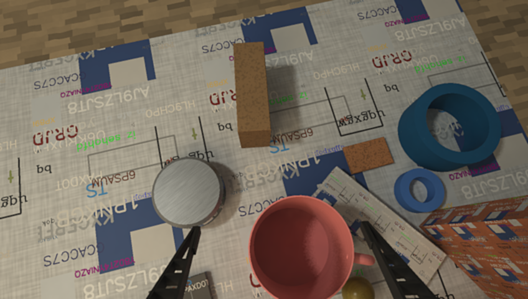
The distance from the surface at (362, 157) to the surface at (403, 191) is 2.5 inches.
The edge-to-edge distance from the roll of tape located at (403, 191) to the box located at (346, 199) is 0.7 inches.
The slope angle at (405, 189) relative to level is 0 degrees.
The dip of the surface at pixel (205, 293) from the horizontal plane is 0 degrees.
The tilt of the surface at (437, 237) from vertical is 0 degrees.
